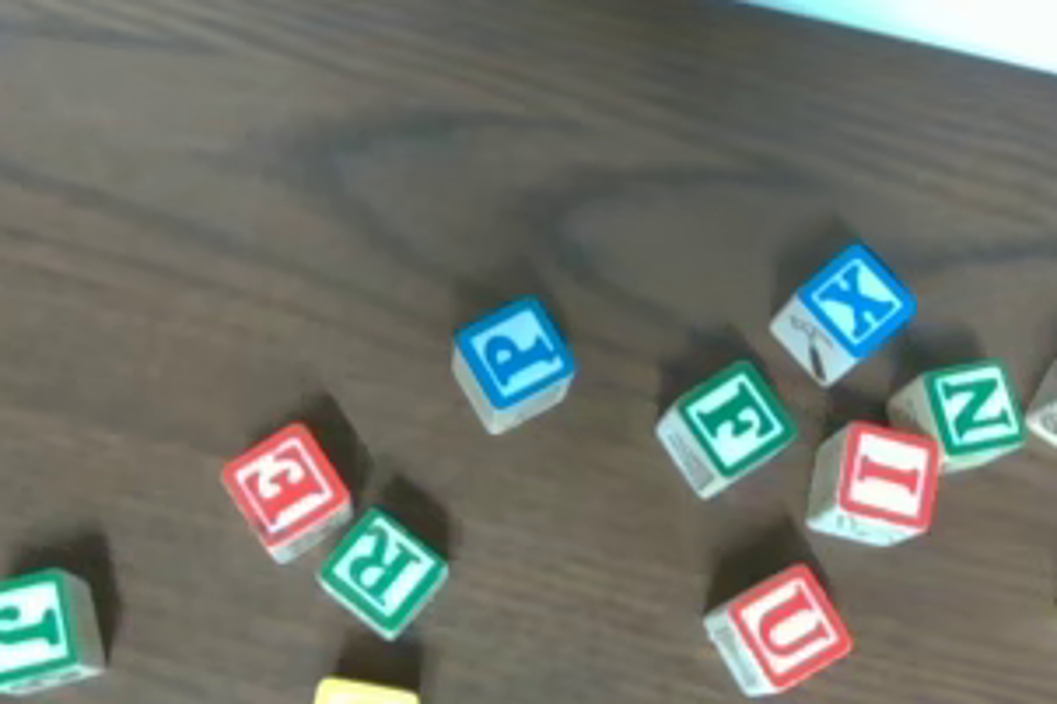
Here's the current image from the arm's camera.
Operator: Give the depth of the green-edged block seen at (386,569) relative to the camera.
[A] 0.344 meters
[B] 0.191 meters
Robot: [A] 0.344 meters
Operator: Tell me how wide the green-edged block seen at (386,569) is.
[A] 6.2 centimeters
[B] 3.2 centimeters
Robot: [B] 3.2 centimeters
